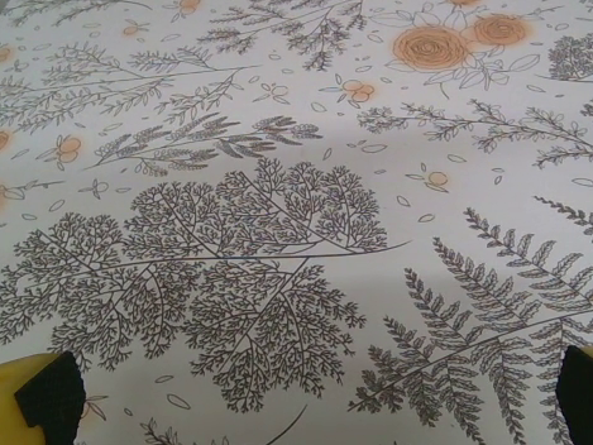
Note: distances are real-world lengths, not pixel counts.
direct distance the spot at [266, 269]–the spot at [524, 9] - 21.6 centimeters
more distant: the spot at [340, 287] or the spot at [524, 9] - The spot at [524, 9]
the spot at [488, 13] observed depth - 27.3 centimeters
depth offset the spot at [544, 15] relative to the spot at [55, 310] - 7.7 centimeters
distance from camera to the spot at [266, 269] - 19.0 centimeters
